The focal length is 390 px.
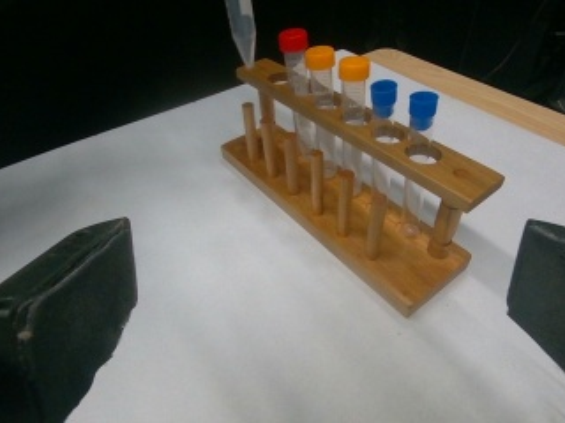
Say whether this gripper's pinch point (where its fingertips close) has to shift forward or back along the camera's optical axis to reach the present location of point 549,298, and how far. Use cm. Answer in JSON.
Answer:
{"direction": "back", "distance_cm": 3.8}

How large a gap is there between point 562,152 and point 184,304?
377mm

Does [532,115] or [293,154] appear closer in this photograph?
[293,154]

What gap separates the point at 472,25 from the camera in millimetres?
1320

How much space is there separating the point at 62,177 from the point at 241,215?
20.1 centimetres

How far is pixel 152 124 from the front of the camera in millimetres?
456

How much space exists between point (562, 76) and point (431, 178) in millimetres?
1486

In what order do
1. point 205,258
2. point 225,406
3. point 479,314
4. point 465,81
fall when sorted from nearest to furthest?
point 225,406, point 479,314, point 205,258, point 465,81

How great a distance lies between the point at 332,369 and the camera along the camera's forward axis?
0.762 feet

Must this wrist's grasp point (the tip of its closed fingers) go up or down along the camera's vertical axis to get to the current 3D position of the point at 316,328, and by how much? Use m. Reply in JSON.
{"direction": "down", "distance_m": 0.071}

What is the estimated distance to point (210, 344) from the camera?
0.815 ft

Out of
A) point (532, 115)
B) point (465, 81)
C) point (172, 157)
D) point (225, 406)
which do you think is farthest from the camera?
point (465, 81)

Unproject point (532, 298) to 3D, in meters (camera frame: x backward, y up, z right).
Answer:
(-0.079, -0.018, 0.051)

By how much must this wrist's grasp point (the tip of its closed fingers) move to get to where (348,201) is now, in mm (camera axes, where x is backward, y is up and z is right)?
(-154, 13, 37)

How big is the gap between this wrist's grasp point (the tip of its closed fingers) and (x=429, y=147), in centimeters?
16.4

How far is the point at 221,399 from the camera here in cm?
22.3

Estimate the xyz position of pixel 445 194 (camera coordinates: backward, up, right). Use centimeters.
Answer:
(-22.1, 1.0, 9.4)

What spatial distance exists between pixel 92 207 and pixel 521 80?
153.2cm

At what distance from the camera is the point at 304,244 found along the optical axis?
12.07 inches

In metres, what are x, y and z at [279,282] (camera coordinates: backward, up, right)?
(-0.281, -0.052, -0.002)

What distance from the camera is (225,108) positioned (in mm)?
474

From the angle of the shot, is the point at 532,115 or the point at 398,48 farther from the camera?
the point at 398,48

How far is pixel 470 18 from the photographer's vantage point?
130.9 cm

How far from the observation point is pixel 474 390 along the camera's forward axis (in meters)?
0.218

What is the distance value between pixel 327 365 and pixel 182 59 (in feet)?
3.029

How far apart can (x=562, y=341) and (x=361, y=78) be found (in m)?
0.213
